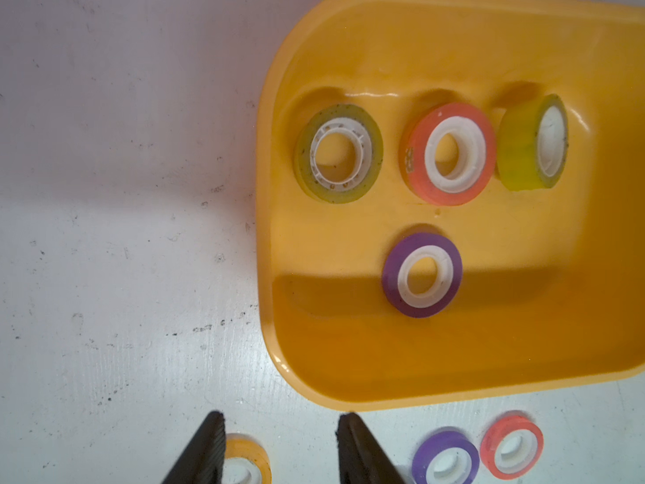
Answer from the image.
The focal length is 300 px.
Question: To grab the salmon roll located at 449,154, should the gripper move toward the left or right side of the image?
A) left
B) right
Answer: B) right

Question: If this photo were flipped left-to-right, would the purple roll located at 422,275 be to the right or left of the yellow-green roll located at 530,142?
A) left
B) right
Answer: B) right

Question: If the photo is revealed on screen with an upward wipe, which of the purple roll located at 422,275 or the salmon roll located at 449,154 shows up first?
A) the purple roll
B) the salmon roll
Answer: A) the purple roll

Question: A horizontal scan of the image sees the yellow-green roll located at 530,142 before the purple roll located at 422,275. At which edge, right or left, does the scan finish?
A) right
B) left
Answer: B) left

